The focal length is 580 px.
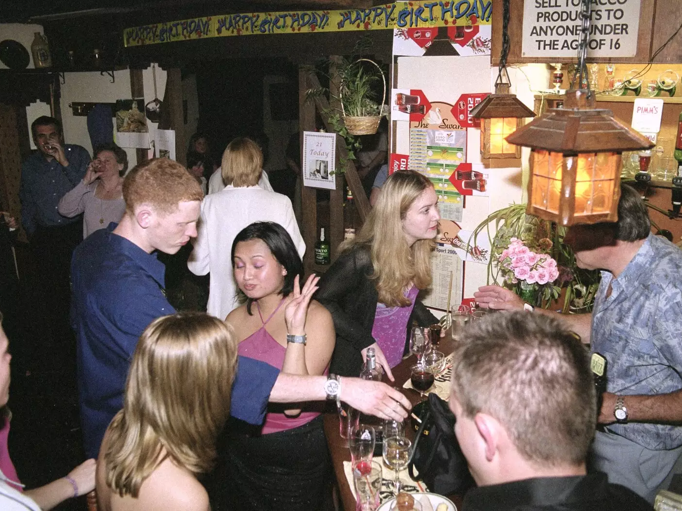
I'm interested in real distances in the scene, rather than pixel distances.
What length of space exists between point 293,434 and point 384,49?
3006 millimetres

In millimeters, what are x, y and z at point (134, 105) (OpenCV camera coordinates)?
(-2317, -1680, 6518)

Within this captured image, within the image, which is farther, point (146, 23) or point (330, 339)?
point (146, 23)

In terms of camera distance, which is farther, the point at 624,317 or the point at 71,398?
the point at 71,398

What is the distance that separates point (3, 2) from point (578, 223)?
5.43 metres

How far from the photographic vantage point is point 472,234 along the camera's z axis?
4.25m

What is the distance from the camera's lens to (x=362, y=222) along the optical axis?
514 cm

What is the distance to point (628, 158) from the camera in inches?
152

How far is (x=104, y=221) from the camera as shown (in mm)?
4917

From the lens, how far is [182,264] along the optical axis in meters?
6.33

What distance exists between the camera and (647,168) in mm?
3823

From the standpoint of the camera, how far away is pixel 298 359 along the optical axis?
2580 mm

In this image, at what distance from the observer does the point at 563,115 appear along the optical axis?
6.23ft

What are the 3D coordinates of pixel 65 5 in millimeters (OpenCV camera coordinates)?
(-2470, -2240, 5196)

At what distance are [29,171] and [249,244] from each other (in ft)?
12.6

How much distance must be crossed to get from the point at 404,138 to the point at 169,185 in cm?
239

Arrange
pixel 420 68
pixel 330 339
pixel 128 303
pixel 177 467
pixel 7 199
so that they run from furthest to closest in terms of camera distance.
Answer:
1. pixel 7 199
2. pixel 420 68
3. pixel 330 339
4. pixel 128 303
5. pixel 177 467

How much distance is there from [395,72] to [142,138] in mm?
3403

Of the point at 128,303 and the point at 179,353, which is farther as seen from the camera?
the point at 128,303

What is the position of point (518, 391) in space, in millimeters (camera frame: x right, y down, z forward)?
(423, 324, 1399)

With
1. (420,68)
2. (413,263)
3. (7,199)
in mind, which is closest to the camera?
(413,263)

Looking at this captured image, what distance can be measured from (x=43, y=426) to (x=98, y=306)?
2.67 meters

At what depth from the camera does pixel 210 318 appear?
75.6 inches
